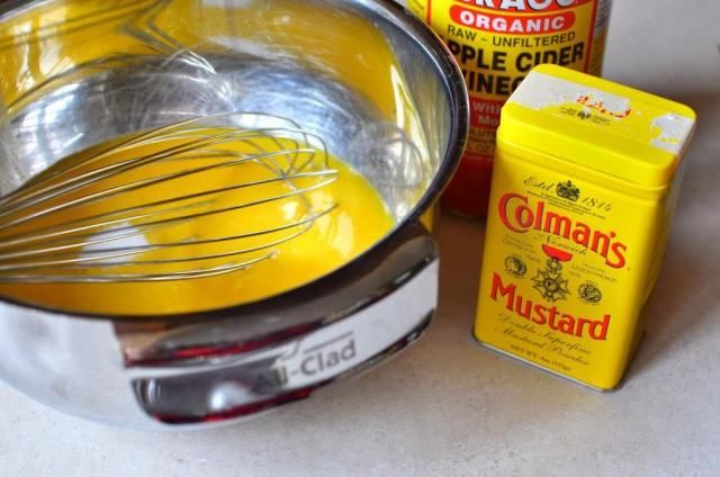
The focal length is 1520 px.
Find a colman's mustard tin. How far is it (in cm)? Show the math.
Location: (578, 221)
Endpoints: (554, 371), (601, 81)
Size in the image = √((601 - 554)² + (371 - 81)²) = 294 px
Actual size ≈ 10.8 cm
Depth = focal length · actual size / size in the image = 1520 · 10.8 / 294 = 55.8 cm
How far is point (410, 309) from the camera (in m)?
0.52
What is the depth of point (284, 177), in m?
0.66
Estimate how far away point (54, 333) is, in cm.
49.6
